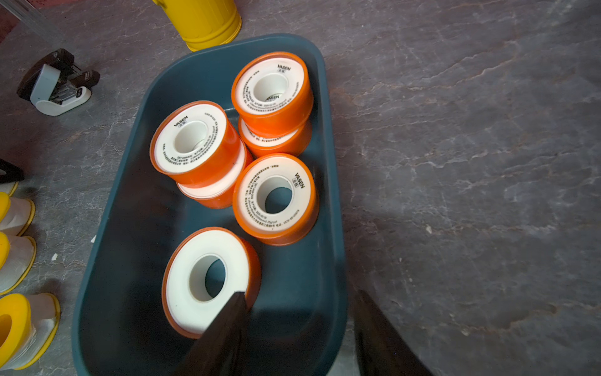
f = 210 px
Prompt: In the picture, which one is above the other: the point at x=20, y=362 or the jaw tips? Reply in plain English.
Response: The jaw tips appear above the point at x=20, y=362 in the picture.

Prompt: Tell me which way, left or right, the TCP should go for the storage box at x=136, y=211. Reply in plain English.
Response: For the storage box, it's left.

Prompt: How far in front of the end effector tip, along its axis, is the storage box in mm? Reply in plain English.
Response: Around 77 mm to go.

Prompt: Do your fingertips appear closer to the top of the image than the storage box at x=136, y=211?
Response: No.

